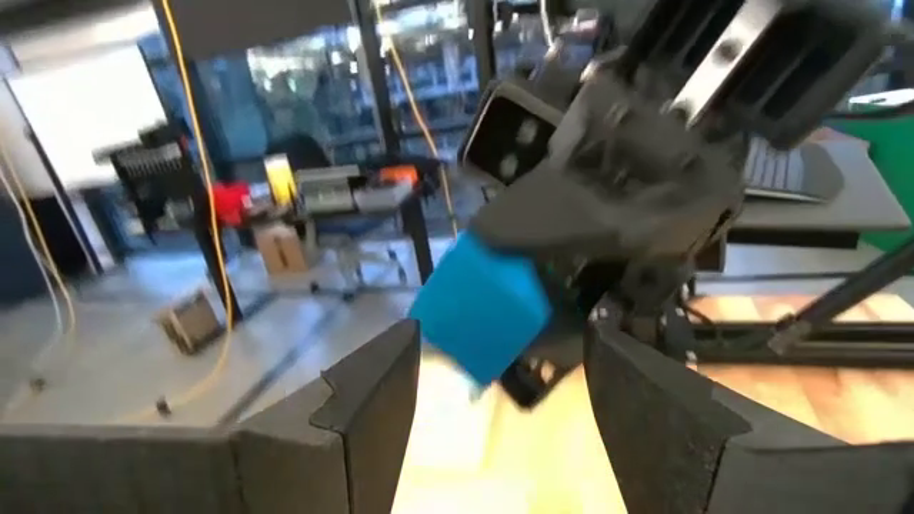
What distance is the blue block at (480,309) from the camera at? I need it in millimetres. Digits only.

115

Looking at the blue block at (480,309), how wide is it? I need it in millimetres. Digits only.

30

